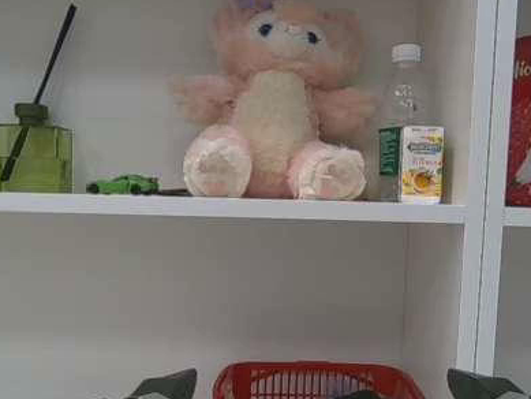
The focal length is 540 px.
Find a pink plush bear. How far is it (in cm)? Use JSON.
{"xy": [288, 56], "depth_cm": 62.8}
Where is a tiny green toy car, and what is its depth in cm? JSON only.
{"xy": [131, 183], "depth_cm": 56.7}
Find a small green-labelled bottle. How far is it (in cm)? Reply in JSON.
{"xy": [40, 167], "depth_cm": 70.3}
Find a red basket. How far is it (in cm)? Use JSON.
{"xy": [255, 392], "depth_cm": 75.8}
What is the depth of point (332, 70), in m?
0.655
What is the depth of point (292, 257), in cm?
76.0
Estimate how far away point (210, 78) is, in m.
0.638
